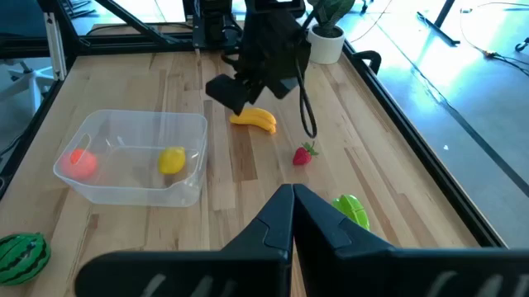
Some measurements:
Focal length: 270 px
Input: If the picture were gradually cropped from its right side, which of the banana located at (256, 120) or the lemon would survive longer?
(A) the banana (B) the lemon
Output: (B) the lemon
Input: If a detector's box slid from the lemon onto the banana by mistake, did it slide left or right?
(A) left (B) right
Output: (B) right
